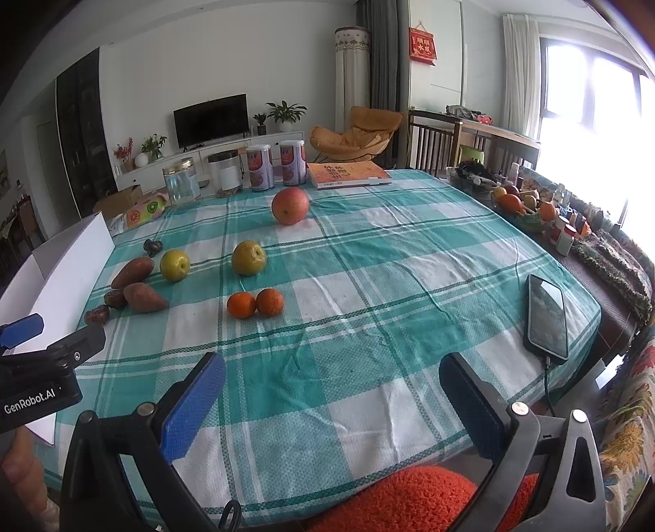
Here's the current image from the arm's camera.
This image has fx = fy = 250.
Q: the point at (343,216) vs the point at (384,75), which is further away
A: My answer is the point at (384,75).
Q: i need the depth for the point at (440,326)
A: Approximately 264 mm.
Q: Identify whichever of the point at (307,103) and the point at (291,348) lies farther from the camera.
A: That would be the point at (307,103).
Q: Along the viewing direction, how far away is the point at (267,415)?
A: That's 191 mm.
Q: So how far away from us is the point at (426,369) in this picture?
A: Looks like 225 mm.
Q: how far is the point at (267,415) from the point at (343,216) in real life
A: About 374 mm apart.
